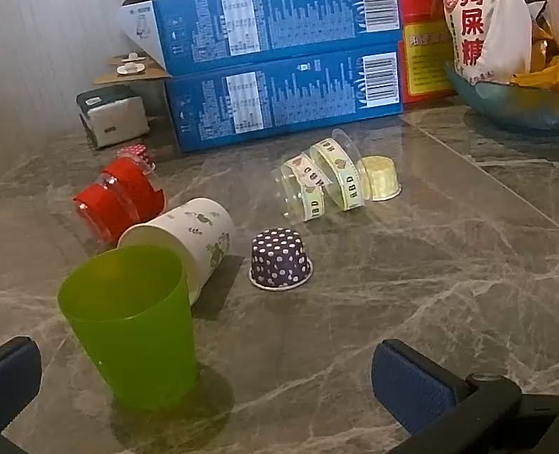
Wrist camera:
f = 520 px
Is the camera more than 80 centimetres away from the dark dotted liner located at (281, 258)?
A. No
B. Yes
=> A. No
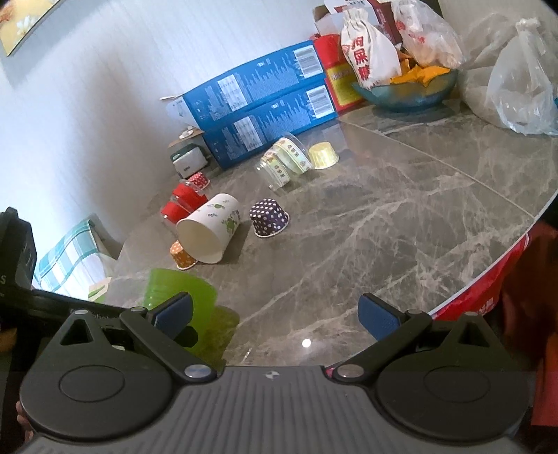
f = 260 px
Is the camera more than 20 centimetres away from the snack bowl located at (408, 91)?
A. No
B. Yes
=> B. Yes
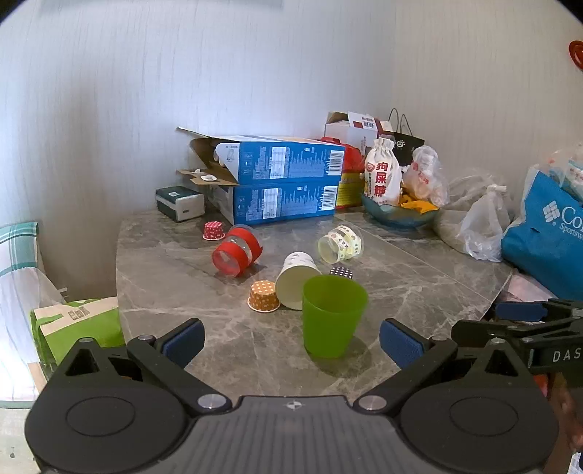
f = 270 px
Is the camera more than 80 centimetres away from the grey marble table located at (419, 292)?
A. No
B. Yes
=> A. No
